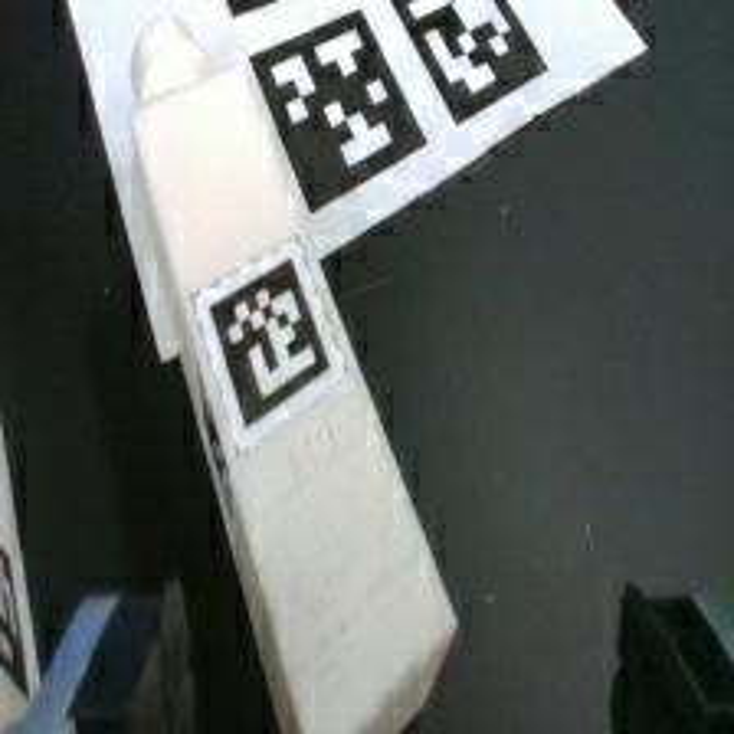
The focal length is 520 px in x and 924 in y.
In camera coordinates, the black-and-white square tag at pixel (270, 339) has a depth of 11.4 cm.
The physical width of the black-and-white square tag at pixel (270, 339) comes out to 2.4 cm.
